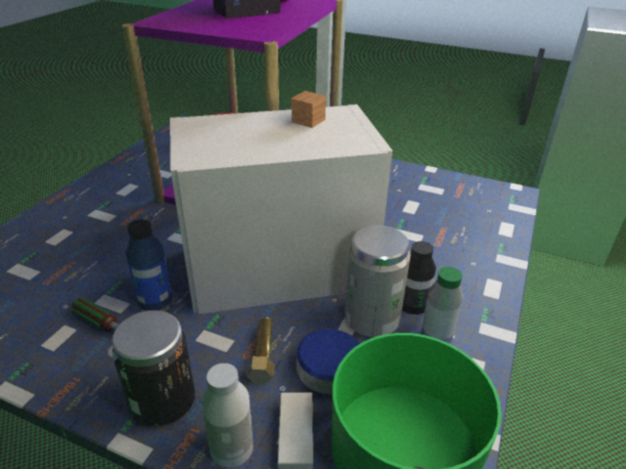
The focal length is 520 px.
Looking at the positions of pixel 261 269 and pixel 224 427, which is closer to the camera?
pixel 224 427

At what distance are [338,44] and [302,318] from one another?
0.575 meters

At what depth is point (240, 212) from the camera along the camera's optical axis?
2.204 ft

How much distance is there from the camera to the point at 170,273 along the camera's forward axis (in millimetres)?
830

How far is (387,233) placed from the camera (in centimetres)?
68.4

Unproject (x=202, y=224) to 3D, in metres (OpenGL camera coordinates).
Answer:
(-0.142, 0.013, -0.670)

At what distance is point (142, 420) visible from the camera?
23.42 inches

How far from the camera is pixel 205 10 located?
0.904 m

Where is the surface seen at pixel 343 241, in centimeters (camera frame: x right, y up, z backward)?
(4.4, -1.0, -73.8)

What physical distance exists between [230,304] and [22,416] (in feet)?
0.955

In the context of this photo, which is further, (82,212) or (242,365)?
(82,212)

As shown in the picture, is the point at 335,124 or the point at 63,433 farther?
the point at 335,124

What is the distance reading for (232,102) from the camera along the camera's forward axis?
46.72 inches

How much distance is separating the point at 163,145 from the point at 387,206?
549mm

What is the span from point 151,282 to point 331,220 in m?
0.267

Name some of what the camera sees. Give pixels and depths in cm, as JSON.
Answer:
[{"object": "screwdriver", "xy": [94, 315], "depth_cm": 71.9}, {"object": "block", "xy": [295, 431], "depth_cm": 57.7}, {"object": "bottle", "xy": [148, 267], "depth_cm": 71.3}, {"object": "jar", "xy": [376, 279], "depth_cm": 65.8}]

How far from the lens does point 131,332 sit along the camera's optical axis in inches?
22.20

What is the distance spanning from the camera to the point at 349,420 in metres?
0.611
